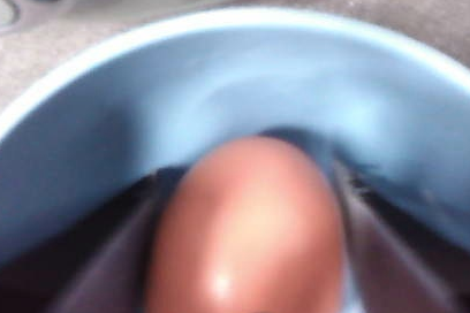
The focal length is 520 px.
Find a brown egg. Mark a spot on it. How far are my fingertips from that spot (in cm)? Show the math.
Where the fingertips would meet: at (250, 184), depth ≈ 13.4 cm
Brown egg: at (248, 246), depth ≈ 10.2 cm
Forward = object depth − fingertip depth = 10.2 − 13.4 = -3.2 cm
Right of the fingertips ≈ 0.0 cm
Down from the fingertips ≈ 0.6 cm
Total distance = √(forward² + right² + down²) = √((-3.2)² + 0.0² + 0.6²) = 3.3 cm
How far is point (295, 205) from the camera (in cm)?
10.7
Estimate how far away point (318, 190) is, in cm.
11.4
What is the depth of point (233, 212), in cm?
10.5
